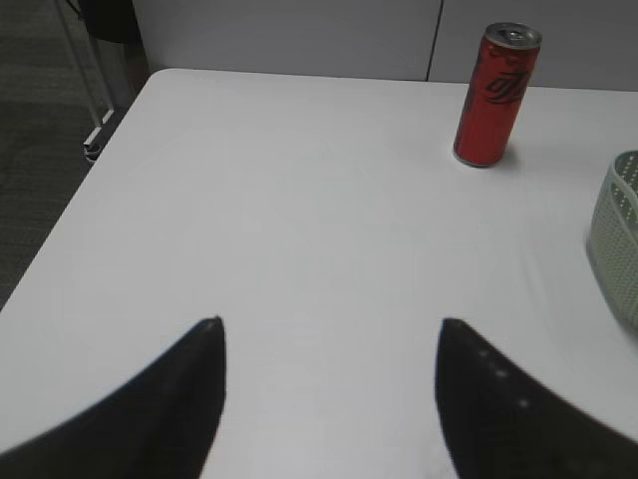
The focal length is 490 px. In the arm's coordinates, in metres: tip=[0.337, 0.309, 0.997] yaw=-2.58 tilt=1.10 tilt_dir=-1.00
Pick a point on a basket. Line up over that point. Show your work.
Basket: at (614, 224)
Where the gripper would land: below the picture
Error right in the picture: about 0.227 m
Error up in the picture: about 0.208 m
Picture right, in the arm's axes = (cos(yaw), sin(yaw)) = (cos(-2.58), sin(-2.58)) = (-0.846, -0.533)
Picture up, in the arm's axes = (-sin(yaw), cos(yaw)) = (0.533, -0.846)
Move = error right * picture right + error up * picture up = 0.227 * (-0.846, -0.533) + 0.208 * (0.533, -0.846) = (-0.081, -0.297) m
New position = tip + move = (0.337, 0.309) + (-0.081, -0.297) = (0.256, 0.012) m
Length of the move = sqrt((-0.081)^2 + (-0.297)^2) = 0.308 m
Lined up to begin with (within 0.02 m)? 0.308 >= 0.02, so no
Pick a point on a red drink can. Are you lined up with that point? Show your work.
Red drink can: at (510, 45)
Where the gripper would land: below the picture
Error right in the picture: about 0.169 m
Error up in the picture: about 0.371 m
Picture right, in the arm's axes = (cos(yaw), sin(yaw)) = (cos(-2.58), sin(-2.58)) = (-0.846, -0.533)
Picture up, in the arm's axes = (-sin(yaw), cos(yaw)) = (0.533, -0.846)
Move = error right * picture right + error up * picture up = 0.169 * (-0.846, -0.533) + 0.371 * (0.533, -0.846) = (0.055, -0.404) m
New position = tip + move = (0.337, 0.309) + (0.055, -0.404) = (0.392, -0.095) m
Length of the move = sqrt(0.055^2 + (-0.404)^2) = 0.408 m
Lined up (within 0.02 m)? 0.408 >= 0.02, so no
